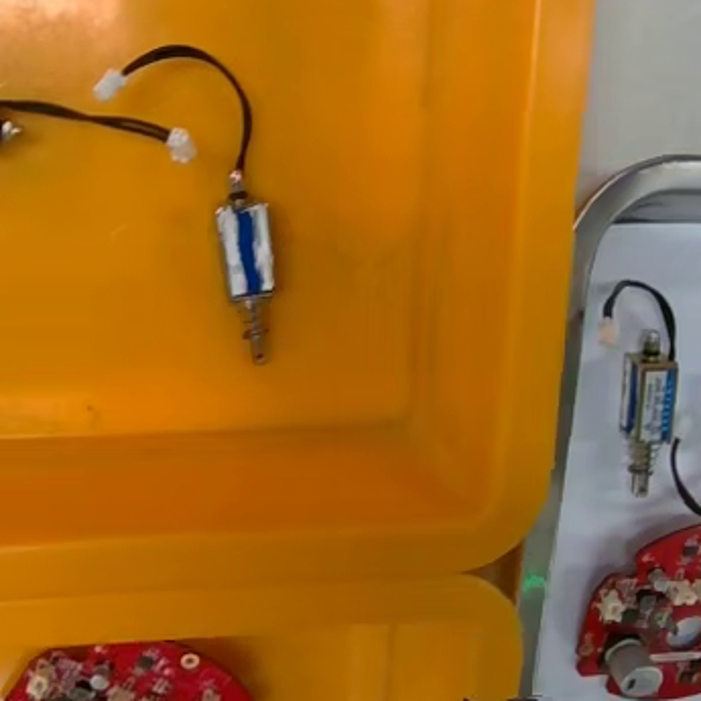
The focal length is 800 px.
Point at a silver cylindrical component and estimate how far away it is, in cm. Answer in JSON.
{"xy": [630, 667], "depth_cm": 29.8}
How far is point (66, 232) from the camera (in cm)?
24.8
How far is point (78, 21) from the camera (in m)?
0.23
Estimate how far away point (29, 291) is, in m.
0.25
